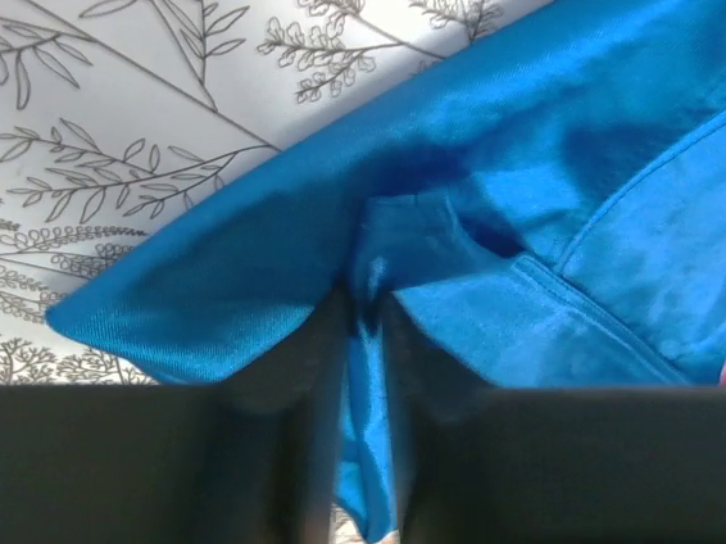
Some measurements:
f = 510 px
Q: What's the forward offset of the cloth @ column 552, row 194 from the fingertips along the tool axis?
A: 23 mm
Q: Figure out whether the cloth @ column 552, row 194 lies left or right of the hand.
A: right
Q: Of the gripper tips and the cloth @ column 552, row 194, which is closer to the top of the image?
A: the cloth @ column 552, row 194
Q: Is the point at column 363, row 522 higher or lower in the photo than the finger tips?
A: lower
